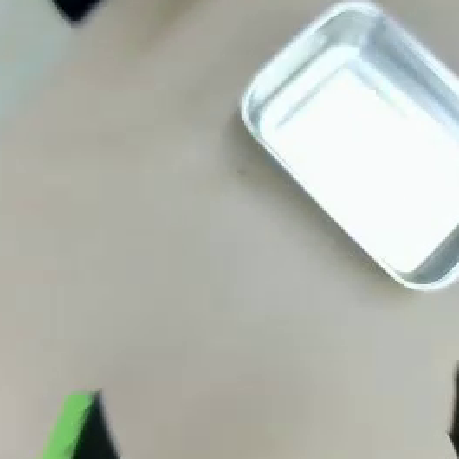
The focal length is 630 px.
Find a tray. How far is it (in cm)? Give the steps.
Position in the image: (387, 139)
Edges: (323, 209), (454, 78)
Size in pixels = sqrt((454 - 323)^2 + (209 - 78)^2) = 185 px
Actual size: about 13.4 cm
Depth = focal length * actual size / size in pixels = 630 * 13.4 / 185 = 45.6 cm
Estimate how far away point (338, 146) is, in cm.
46.4
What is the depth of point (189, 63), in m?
0.467
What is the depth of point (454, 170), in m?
0.466
